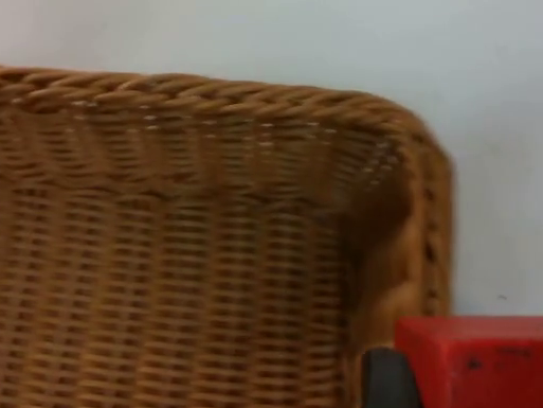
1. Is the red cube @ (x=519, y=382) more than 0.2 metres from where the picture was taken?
nope
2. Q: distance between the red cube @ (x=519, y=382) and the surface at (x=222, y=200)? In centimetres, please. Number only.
22.7
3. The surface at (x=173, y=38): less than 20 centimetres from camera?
nope
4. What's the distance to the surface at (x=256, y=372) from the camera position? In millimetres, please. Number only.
278
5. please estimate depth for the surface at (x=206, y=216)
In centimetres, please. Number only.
29.9
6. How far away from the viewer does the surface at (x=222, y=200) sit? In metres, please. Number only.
0.301
